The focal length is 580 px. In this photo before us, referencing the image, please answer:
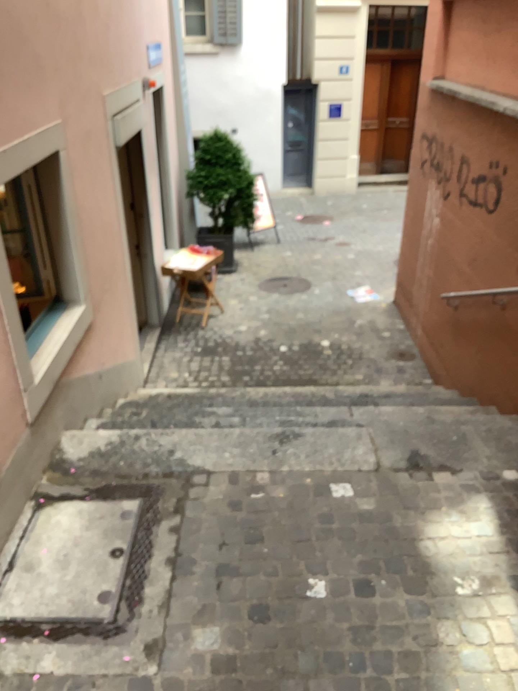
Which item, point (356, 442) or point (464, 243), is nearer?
point (356, 442)

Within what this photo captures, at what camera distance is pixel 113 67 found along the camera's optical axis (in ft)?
14.9

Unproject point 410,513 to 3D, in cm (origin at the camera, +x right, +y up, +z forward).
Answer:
(71, -81, 271)

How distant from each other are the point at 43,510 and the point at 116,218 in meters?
2.40

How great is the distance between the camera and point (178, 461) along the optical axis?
10.1 feet

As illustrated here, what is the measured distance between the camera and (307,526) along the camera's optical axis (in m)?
2.64

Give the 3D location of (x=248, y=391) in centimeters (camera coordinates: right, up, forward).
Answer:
(-8, -44, 476)

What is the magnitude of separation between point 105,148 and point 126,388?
1.84m

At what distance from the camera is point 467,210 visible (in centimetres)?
441

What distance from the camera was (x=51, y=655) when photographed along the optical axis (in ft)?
6.78

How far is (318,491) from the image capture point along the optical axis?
2861 mm

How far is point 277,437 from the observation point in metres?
3.31

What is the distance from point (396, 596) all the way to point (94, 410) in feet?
7.95

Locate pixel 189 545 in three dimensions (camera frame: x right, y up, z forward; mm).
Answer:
(-301, -905, 2541)

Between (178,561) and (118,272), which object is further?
(118,272)

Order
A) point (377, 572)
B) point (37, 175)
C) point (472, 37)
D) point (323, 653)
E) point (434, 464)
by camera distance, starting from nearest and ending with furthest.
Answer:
point (323, 653) → point (377, 572) → point (434, 464) → point (37, 175) → point (472, 37)

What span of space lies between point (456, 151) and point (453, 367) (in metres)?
1.69

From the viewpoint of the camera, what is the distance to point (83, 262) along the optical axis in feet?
13.4

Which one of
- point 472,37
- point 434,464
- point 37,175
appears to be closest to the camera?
point 434,464

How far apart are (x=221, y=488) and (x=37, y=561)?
34.8 inches

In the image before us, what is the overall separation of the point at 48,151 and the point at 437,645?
9.51ft

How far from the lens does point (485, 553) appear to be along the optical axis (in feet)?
8.13

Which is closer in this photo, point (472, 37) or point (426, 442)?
point (426, 442)
